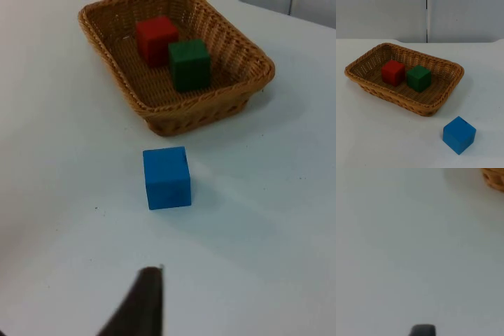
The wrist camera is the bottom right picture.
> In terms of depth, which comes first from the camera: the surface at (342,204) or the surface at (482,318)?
surface at (482,318)
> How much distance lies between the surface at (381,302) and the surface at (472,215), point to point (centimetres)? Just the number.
15.6
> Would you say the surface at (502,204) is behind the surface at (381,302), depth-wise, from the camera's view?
yes
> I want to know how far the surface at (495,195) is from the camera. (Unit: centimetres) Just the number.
53.8
